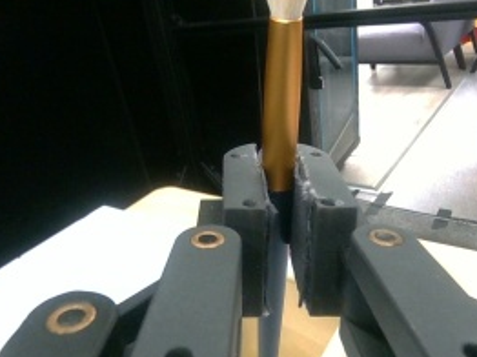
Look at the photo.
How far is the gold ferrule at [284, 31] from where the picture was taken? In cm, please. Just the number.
9.5
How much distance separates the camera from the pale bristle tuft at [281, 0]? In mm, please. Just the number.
93
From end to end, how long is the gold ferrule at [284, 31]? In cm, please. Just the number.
4.3
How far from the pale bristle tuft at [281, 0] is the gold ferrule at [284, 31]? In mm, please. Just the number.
7
